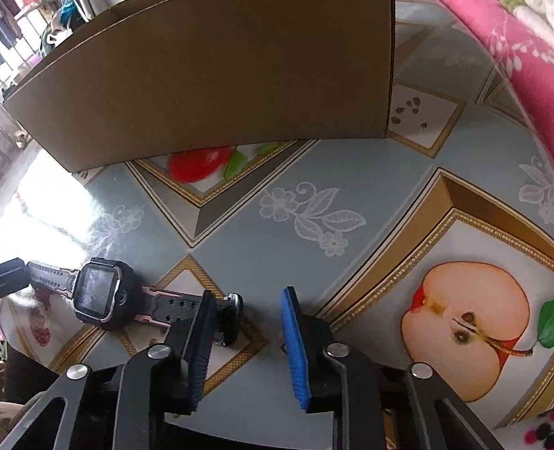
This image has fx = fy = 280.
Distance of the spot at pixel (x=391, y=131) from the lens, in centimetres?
17 cm
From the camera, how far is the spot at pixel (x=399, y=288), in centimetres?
12 cm
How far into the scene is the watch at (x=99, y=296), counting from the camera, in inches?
5 in
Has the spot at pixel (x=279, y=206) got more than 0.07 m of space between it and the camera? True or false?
true
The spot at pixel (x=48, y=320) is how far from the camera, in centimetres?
16 cm
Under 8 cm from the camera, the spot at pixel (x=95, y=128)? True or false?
false
